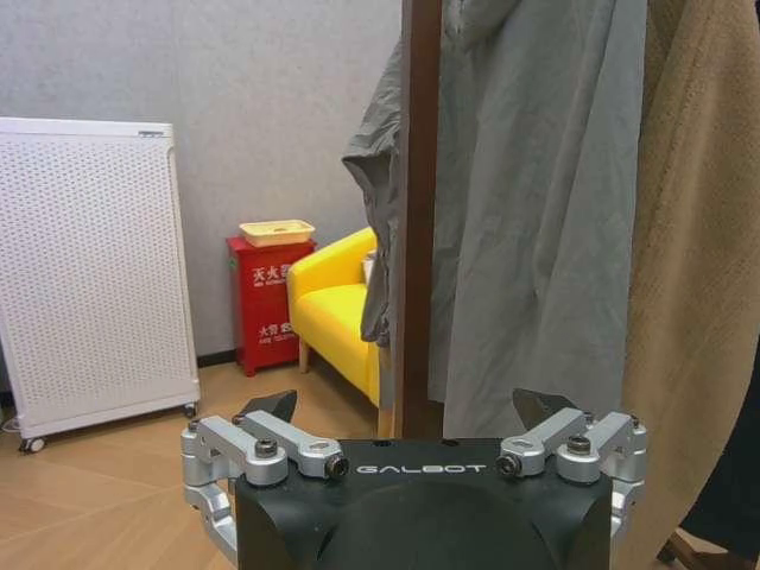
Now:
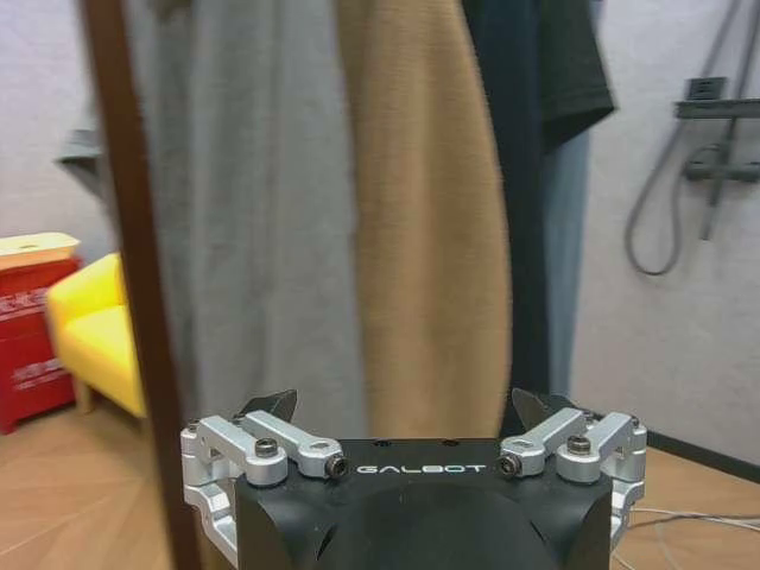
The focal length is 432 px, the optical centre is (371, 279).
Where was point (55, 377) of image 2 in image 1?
[287, 337]
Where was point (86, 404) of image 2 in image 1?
[304, 363]
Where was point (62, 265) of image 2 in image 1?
[302, 247]
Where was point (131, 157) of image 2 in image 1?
[424, 159]
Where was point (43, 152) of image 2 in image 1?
[297, 153]
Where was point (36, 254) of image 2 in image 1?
[286, 236]
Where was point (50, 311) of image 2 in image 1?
[290, 284]
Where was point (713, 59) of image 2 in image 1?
out of view
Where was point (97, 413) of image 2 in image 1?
[311, 373]
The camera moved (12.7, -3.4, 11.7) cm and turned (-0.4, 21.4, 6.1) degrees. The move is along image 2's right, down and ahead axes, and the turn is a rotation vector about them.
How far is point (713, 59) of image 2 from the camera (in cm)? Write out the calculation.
In image 1: out of view, so can't triangulate
Depth: about 110.8 cm
